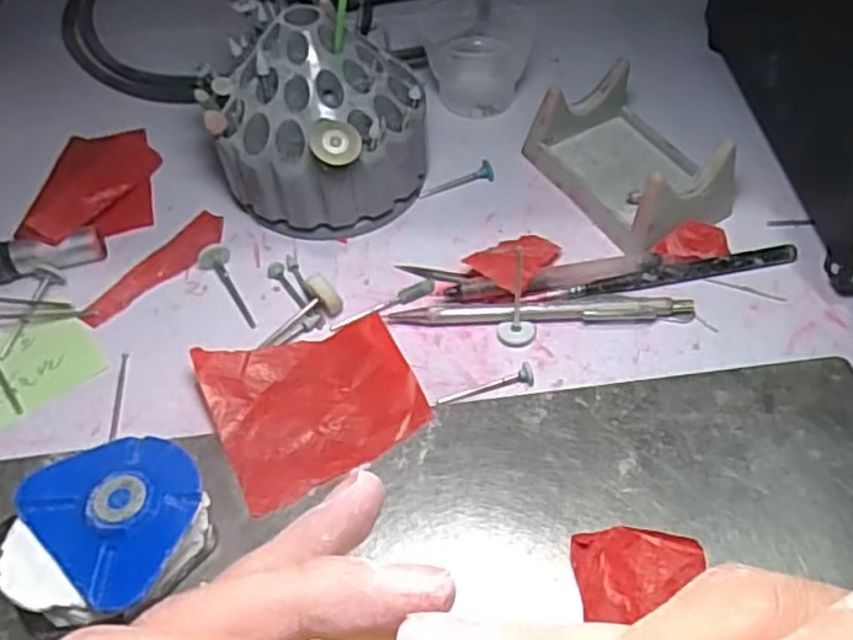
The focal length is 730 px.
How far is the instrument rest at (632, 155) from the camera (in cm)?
37.1
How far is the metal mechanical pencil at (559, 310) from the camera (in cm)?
33.3
